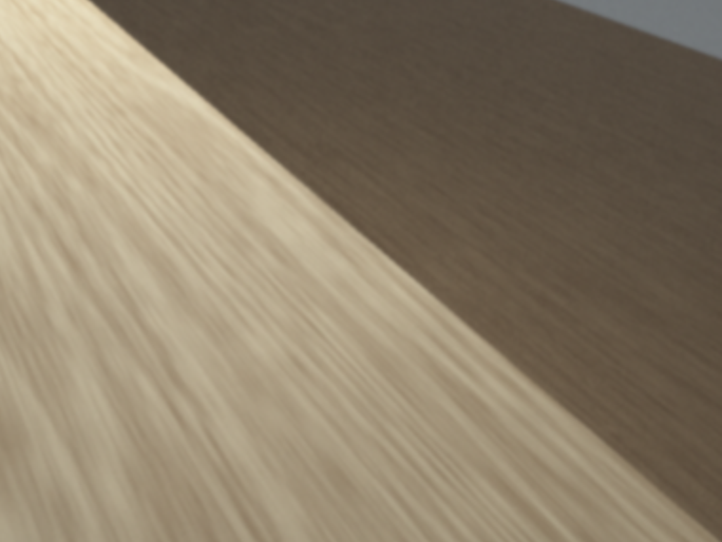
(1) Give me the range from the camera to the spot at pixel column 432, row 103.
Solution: 2.4 m
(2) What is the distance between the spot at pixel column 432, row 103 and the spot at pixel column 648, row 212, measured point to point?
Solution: 0.9 m
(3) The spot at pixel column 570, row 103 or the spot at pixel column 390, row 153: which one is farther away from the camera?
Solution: The spot at pixel column 570, row 103
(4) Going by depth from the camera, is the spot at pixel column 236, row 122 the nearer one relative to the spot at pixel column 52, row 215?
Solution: No
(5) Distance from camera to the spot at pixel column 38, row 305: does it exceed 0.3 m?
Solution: No
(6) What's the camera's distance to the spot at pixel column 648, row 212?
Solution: 1.9 m
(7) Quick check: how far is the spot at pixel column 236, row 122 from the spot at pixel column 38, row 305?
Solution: 1.9 m
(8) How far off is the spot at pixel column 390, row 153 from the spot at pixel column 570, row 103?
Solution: 1.2 m
